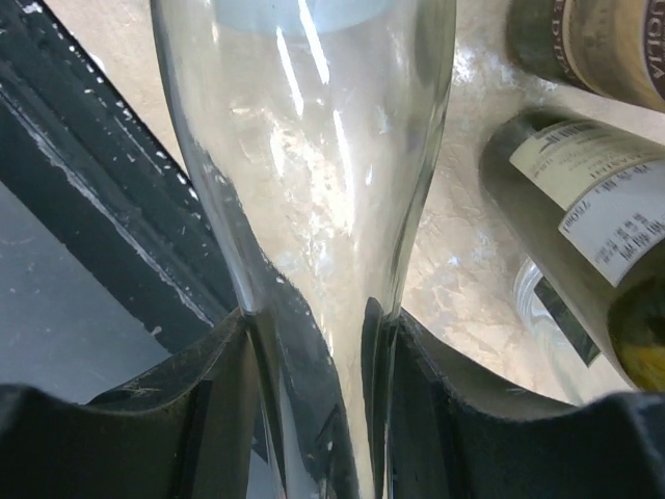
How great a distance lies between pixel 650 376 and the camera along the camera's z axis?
0.138m

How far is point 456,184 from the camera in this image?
1.024 feet

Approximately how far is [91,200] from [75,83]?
7.8cm

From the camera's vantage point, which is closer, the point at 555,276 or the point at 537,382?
the point at 555,276

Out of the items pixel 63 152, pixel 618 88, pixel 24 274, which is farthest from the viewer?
pixel 24 274

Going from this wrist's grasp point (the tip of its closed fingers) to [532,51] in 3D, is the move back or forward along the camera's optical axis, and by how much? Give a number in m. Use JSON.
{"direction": "forward", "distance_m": 0.089}

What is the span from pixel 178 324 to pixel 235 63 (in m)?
0.273

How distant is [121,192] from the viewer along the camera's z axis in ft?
1.045

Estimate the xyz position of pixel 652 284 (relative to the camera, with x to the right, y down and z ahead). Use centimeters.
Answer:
(9.6, 1.0, 13.5)

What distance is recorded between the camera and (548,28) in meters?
0.207

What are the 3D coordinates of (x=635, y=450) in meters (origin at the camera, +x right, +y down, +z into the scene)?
(0.022, 0.015, 0.032)

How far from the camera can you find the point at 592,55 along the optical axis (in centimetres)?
17.3

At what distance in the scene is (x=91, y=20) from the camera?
276 mm

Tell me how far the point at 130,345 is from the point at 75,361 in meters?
0.056

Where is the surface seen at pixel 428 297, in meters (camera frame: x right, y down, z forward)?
(0.074, 0.038, 0.352)

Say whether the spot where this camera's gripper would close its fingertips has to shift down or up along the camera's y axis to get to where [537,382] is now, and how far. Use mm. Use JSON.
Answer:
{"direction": "down", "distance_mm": 85}

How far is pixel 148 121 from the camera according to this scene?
30.1cm

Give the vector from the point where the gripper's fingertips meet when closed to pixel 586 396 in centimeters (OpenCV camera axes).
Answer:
(14.2, 5.2, 9.7)

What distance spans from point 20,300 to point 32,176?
0.113m

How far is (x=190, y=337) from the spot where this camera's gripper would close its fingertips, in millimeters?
251

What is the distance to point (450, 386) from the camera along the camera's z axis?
8.3cm

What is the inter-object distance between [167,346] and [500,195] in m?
0.282

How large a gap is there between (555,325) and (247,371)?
23.4cm

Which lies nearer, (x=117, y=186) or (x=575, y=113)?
(x=575, y=113)

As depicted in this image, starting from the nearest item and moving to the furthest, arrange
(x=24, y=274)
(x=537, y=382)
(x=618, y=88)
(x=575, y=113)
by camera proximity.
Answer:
(x=618, y=88)
(x=575, y=113)
(x=24, y=274)
(x=537, y=382)

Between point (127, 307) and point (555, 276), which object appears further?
point (127, 307)

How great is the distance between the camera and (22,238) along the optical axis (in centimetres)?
33.4
